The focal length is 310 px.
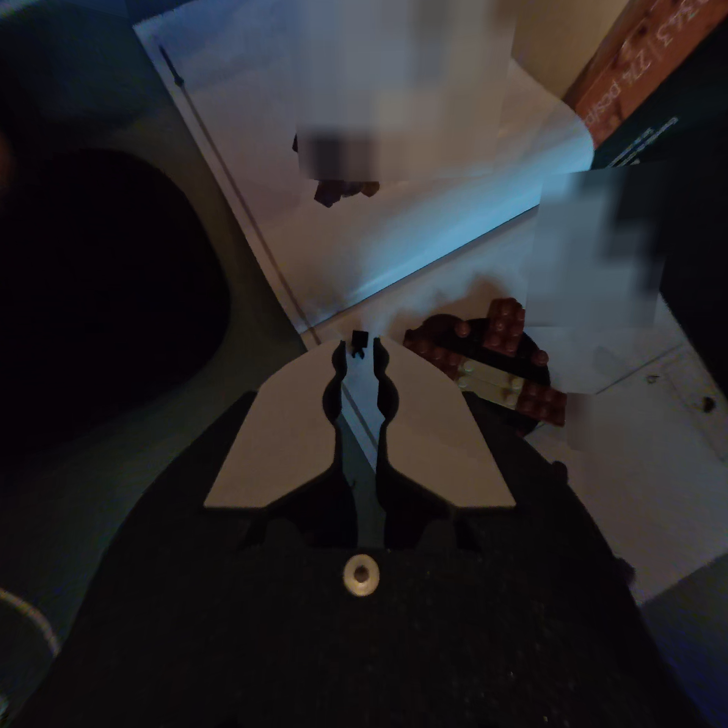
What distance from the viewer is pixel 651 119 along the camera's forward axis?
12.8 cm

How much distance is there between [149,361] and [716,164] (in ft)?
0.822

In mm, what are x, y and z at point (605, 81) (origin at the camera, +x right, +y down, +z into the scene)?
(108, -126, 136)

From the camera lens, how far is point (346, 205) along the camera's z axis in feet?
0.519

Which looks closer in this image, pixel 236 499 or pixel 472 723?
pixel 472 723

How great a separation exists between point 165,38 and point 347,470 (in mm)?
256

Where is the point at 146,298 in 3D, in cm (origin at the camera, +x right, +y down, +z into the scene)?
(-10.5, -3.1, 14.7)

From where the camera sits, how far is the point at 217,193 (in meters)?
0.164

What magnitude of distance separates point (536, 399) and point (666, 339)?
81 millimetres

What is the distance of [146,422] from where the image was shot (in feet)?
0.507

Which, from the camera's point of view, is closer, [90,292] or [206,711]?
[206,711]

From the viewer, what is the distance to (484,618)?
0.045 meters

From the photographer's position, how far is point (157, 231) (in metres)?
0.150

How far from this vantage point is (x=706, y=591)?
149mm

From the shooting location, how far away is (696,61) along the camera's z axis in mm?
109

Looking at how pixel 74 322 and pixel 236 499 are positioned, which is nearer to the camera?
pixel 236 499

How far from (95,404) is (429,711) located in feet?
0.570

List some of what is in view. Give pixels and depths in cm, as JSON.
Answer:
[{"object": "white printed sheet", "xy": [394, 252], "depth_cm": 15.7}]
